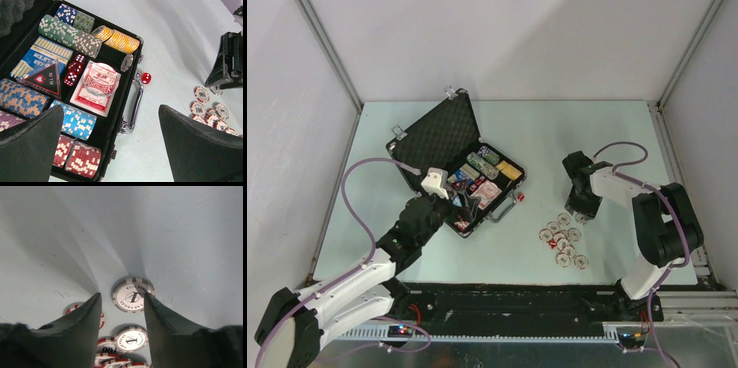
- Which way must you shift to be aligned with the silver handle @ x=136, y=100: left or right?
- Right
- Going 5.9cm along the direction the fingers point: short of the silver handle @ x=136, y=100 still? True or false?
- True
